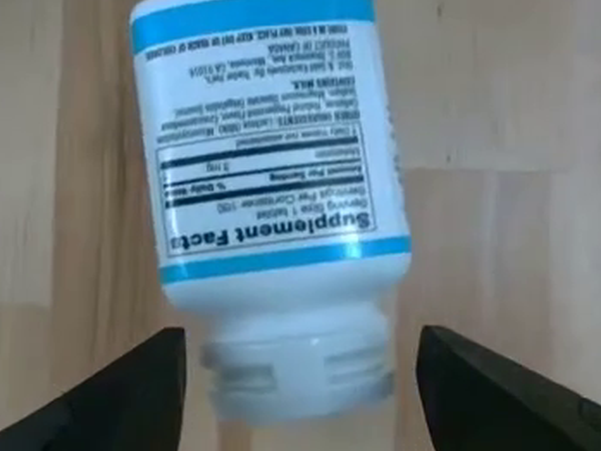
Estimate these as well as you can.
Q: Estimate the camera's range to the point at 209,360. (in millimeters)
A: 100
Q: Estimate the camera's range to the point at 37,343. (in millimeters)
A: 132
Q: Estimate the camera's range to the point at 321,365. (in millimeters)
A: 96
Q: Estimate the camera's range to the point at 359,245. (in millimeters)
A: 98
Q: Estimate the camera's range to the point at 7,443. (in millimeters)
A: 58
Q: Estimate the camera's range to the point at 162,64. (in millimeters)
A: 103
